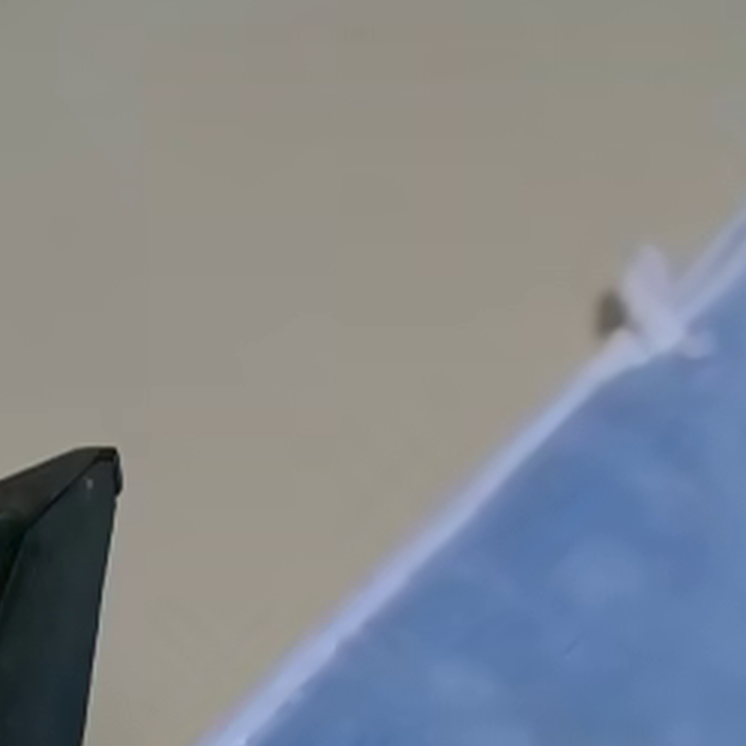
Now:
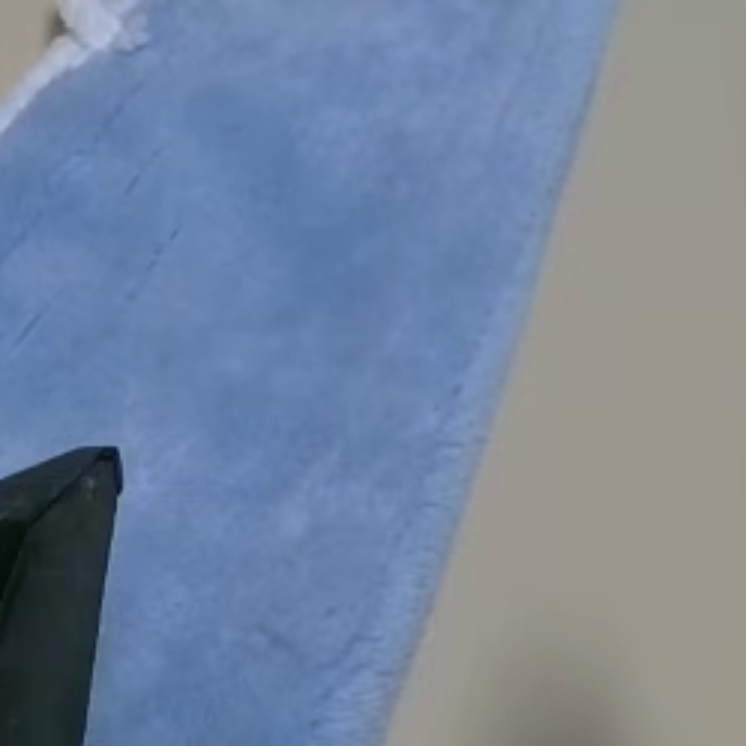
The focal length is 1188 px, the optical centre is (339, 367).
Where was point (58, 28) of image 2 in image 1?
[618, 319]
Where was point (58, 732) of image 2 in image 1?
on the gripper
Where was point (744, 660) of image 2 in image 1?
out of view
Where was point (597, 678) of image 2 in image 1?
out of view
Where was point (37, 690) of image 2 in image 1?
on the gripper
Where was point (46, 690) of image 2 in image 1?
on the gripper
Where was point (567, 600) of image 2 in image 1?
out of view
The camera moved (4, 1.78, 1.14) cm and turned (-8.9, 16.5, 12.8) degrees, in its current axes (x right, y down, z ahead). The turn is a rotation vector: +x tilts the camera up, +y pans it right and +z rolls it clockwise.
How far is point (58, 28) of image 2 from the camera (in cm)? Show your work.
Same point in image 1: (618, 319)
Lens distortion: small
Without the rotation = (618, 319) rotated by (8.9, -16.5, -12.8) degrees = (237, 112)
Disparity in x = 237 - 58 = 179 px
Pixels from centre = 237 - 339 = -102 px
Depth = (focal length × move right - pixels from centre × move ahead) / disparity = (1188 × 4 - (-102) × 1.14) / 179 = (4752 - (-116.28)) / 179 = 4868.28 / 179 = 27.2 cm
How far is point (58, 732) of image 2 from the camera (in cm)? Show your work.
Same point in image 1: it moves with the camera, so can't triangulate
Depth ≈ 9.8 cm
